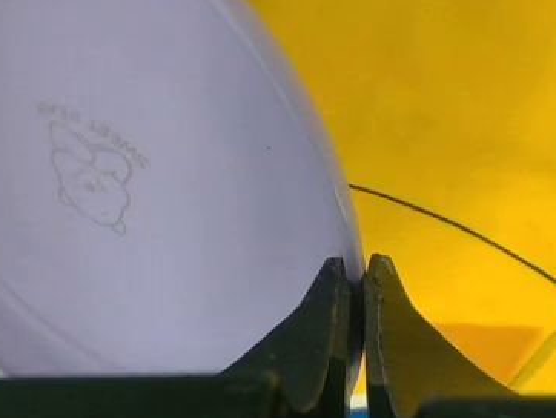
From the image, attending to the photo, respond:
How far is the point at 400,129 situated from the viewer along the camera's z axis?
264 mm

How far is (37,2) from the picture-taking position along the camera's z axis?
0.156 meters

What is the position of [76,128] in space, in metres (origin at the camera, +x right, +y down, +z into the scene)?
(-0.055, -0.022, 0.173)

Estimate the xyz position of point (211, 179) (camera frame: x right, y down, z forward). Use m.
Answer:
(-0.017, -0.008, 0.161)

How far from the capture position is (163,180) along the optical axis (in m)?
0.169

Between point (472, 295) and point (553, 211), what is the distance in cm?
5.6

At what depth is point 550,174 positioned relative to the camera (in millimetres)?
259

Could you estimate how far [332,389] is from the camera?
0.074 m

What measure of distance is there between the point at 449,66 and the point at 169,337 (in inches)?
6.24

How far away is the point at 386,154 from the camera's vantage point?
269 millimetres

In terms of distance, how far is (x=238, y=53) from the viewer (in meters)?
0.138

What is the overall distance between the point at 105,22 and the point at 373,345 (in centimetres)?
10.5

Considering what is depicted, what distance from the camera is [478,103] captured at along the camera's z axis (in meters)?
0.255

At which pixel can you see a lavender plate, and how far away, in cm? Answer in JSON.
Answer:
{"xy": [86, 132], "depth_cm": 17.2}

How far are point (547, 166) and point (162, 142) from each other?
0.180 m

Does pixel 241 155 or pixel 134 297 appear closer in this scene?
pixel 241 155

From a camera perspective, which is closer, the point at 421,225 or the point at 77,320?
the point at 77,320

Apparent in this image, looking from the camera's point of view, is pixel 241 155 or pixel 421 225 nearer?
pixel 241 155
